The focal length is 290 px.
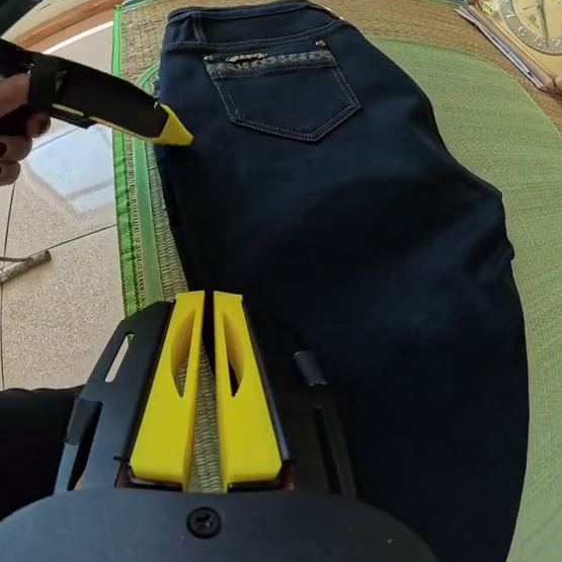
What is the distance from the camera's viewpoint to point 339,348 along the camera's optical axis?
0.23m

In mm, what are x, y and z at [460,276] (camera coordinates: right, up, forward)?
(182, 7, 266)

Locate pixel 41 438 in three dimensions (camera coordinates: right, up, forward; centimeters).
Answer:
(-21.4, -14.6, 17.2)

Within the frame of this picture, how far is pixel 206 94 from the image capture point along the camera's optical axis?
29.7 cm

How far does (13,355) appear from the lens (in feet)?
2.45

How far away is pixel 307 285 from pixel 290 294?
0.02 meters

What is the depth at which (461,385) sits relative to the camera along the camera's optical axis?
0.770 feet

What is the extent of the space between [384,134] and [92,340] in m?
0.99

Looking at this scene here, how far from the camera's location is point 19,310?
2.669ft

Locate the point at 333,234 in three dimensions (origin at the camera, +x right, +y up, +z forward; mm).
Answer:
(49, 42, 262)

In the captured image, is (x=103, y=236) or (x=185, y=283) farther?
(x=103, y=236)

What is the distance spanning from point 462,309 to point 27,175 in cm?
176.4

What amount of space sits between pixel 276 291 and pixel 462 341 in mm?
185

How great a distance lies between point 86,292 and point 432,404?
1.07m

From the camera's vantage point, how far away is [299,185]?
273 mm

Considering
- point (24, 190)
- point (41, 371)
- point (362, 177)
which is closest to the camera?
point (362, 177)

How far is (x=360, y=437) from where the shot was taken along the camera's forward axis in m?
0.21

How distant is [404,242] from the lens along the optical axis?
27.0 cm

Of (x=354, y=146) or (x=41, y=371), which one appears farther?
(x=41, y=371)

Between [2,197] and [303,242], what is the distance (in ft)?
5.51

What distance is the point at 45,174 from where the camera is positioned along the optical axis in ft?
3.44

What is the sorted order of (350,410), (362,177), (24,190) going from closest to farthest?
(350,410), (362,177), (24,190)

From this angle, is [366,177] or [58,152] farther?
[58,152]
